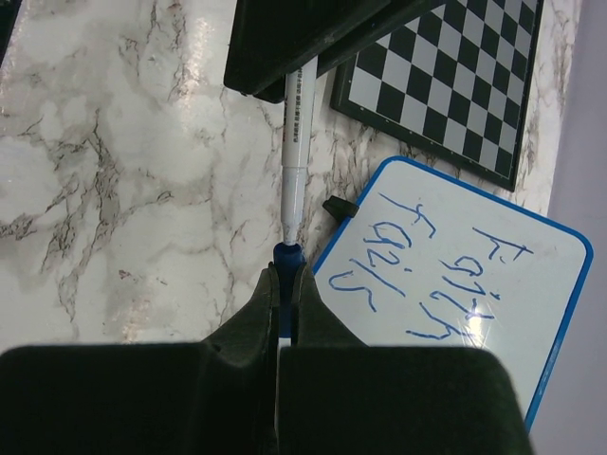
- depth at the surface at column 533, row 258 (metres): 0.335
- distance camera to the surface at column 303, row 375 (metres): 0.032
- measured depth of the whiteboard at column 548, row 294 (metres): 0.320
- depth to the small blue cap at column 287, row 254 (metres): 0.139
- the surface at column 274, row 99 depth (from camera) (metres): 0.138
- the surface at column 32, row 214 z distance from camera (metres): 0.260
